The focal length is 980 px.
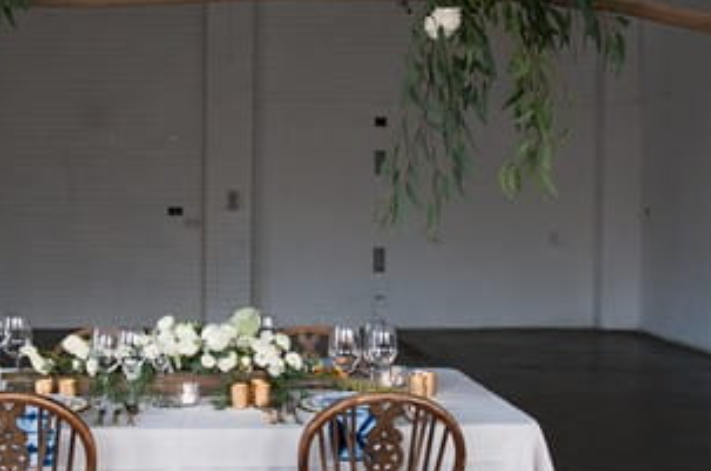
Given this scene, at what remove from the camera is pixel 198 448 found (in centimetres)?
254

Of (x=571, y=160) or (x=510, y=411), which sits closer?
(x=510, y=411)

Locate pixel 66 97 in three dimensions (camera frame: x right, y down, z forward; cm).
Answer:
(-283, -136, 938)

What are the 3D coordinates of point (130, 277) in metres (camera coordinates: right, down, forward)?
(-2.22, 0.42, 9.50)

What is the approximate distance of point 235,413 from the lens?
2.70 meters

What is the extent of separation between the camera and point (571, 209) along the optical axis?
34.2ft

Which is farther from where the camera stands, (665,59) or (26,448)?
(665,59)

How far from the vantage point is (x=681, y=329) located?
967 centimetres

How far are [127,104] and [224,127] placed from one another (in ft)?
3.23

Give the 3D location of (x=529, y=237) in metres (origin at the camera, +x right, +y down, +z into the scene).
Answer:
(1.75, 0.02, 10.34)

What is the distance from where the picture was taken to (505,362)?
8.27 metres

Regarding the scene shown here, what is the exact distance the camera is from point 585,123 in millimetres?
10446

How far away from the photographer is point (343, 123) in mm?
9878

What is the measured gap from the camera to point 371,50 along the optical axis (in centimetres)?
988

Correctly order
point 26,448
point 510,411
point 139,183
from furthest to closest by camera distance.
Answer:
point 139,183
point 510,411
point 26,448

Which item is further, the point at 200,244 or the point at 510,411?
the point at 200,244

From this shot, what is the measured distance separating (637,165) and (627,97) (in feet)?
2.30

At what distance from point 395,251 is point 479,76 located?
7570 millimetres

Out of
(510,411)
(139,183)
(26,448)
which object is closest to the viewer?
(26,448)

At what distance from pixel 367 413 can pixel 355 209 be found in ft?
24.0

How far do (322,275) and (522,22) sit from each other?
300 inches

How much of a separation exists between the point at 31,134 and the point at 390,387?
7360mm

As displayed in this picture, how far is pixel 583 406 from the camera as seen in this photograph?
21.8ft
